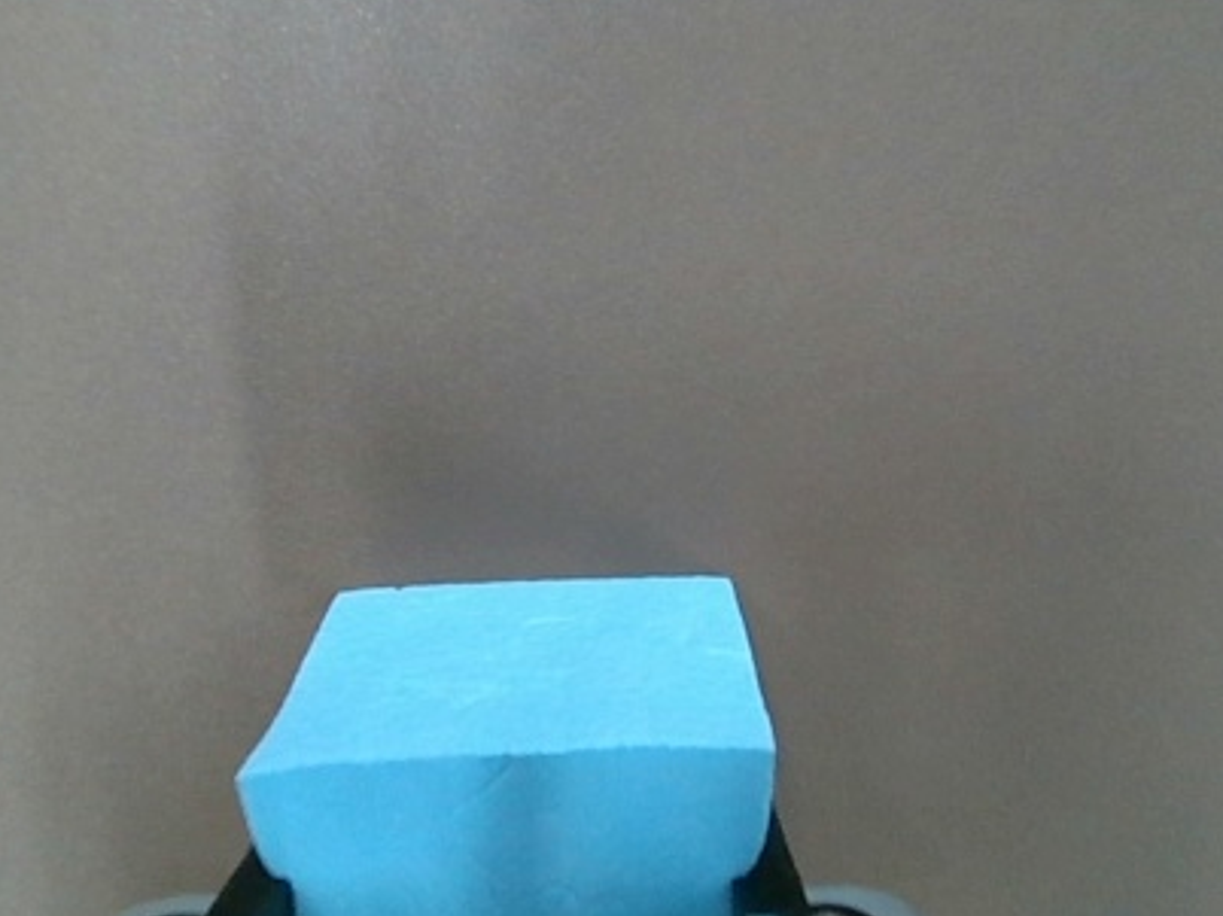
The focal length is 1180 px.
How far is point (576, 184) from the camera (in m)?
0.172
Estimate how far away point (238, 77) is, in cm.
16.9
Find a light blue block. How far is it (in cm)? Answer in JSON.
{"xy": [509, 786], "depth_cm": 12.2}
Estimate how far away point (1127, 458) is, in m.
0.182
